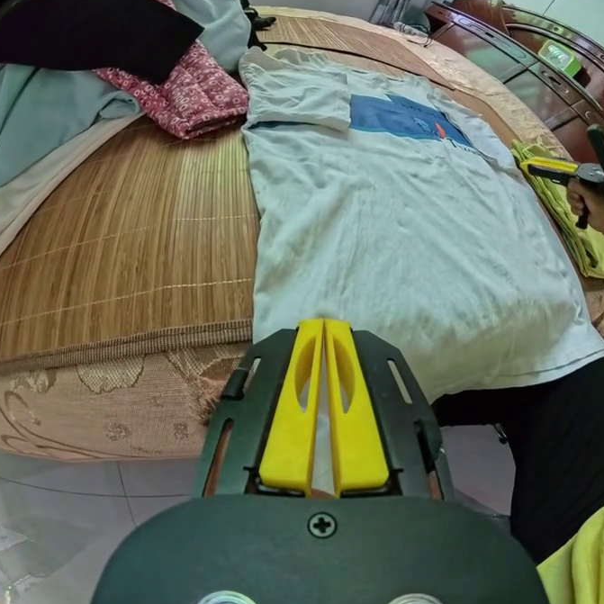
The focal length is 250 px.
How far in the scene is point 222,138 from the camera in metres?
0.32

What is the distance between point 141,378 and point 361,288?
214 millimetres

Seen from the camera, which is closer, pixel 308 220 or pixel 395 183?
pixel 308 220

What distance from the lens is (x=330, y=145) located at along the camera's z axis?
0.33 meters

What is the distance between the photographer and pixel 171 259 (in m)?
0.22

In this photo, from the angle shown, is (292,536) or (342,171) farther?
(342,171)

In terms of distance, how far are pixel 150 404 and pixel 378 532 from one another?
0.22 metres

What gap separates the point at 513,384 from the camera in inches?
12.43

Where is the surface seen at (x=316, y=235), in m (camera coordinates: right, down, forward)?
(0.014, -0.067, 0.252)

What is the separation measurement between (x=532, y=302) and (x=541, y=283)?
63 mm

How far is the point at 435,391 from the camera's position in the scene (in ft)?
0.94

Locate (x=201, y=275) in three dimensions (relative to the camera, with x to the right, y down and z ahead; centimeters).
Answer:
(-9.2, -2.5, 22.3)

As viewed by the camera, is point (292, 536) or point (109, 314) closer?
point (292, 536)

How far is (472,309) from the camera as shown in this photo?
10.16 inches

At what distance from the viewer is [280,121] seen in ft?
1.11

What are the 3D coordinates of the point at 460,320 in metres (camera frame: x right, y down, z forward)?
(0.177, 0.018, 0.251)

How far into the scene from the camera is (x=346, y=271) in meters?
0.24

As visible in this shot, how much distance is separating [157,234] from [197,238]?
0.146 feet

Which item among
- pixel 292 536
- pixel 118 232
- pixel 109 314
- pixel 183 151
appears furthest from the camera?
pixel 183 151

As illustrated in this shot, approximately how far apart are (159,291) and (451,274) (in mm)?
311

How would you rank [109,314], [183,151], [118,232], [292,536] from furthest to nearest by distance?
[183,151] → [118,232] → [109,314] → [292,536]

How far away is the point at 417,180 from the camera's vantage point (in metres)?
0.33

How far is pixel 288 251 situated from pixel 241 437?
0.19 metres
